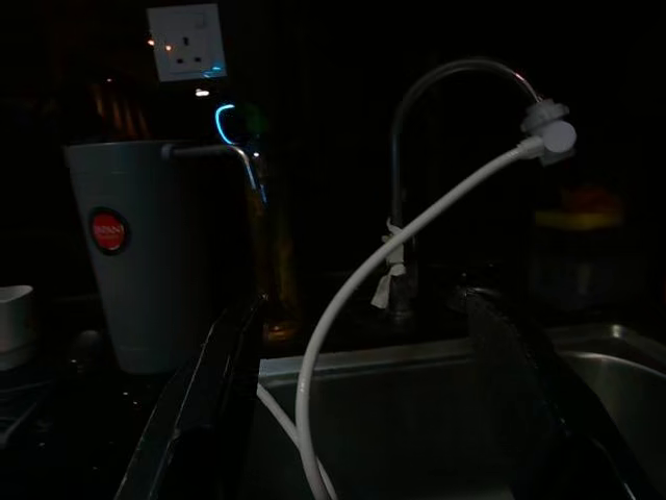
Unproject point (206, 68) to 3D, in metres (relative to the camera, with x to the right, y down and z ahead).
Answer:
(-0.161, -0.205, 0.506)

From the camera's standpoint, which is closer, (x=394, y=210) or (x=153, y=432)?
(x=153, y=432)

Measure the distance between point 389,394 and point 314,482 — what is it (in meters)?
0.171

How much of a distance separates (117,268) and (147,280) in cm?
3.1

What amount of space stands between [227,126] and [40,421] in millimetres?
362

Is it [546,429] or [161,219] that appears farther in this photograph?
[161,219]

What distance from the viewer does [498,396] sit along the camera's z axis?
86 mm

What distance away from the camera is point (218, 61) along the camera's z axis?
0.506 metres

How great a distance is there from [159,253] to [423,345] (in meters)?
0.306

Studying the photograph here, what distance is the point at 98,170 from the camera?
392mm

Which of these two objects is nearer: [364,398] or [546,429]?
[546,429]

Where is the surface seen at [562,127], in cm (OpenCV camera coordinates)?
(20.5, -10.2, 39.0)

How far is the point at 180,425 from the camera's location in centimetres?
6.4

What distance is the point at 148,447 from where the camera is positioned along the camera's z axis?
62mm

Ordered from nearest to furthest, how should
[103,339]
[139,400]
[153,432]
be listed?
[153,432] < [139,400] < [103,339]

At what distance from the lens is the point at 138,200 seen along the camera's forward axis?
0.399 meters

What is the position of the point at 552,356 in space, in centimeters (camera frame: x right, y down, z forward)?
(3.9, 2.2, 7.8)

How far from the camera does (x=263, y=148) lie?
0.472 meters

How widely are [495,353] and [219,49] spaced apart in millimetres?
515

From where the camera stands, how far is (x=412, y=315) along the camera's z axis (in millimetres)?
536

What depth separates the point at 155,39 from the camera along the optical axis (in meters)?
0.494

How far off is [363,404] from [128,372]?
10.09 inches

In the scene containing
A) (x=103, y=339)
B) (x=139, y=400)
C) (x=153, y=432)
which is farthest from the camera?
(x=103, y=339)
